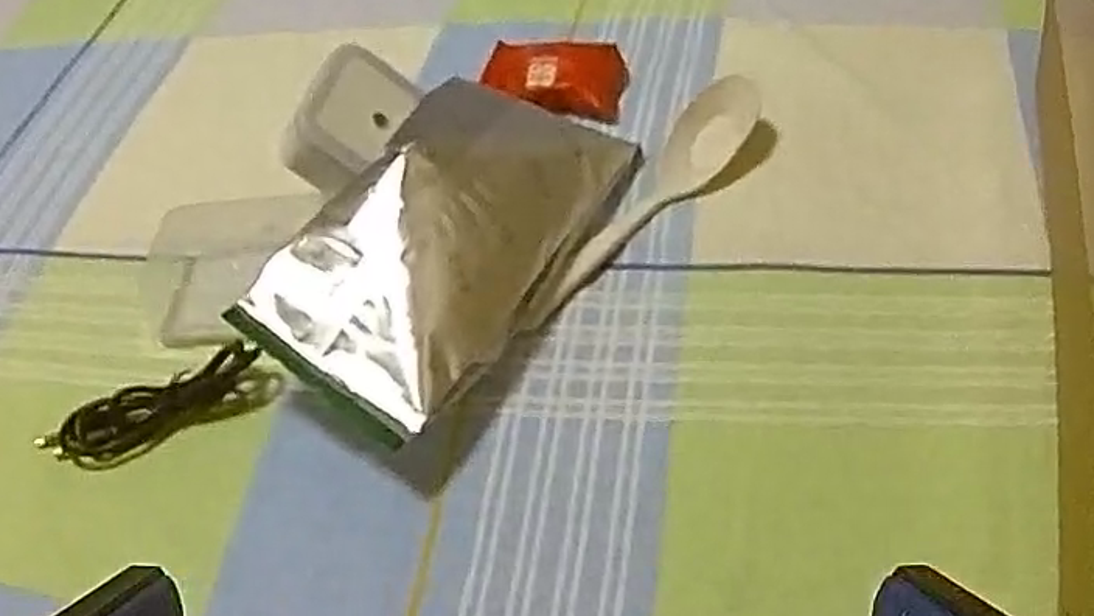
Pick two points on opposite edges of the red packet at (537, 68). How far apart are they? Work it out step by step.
Physical size ≈ 6.6 cm
Endpoints: (490, 59), (625, 87)
Size in the image = √((625 - 490)² + (87 - 59)²) = 138 px
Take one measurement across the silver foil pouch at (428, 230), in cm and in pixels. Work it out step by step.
Physical size ≈ 7.7 cm
Endpoints: (365, 172), (523, 316)
Size in the image = √((523 - 365)² + (316 - 172)²) = 214 px
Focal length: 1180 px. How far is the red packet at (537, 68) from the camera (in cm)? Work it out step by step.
Depth = focal length × physical size / size in the image = 1180 × 6.6 / 138 = 56.4 cm
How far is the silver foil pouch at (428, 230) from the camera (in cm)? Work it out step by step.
Depth = focal length × physical size / size in the image = 1180 × 7.7 / 214 = 42.5 cm
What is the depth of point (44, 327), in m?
0.485
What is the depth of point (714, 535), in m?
0.370
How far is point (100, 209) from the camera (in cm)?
53.8
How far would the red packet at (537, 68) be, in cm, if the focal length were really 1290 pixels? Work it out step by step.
Depth = focal length × physical size / size in the image = 1290 × 6.6 / 138 = 61.7 cm
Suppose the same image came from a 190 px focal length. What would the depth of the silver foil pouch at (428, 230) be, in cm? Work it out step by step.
Depth = focal length × physical size / size in the image = 190 × 7.7 / 214 = 6.8 cm
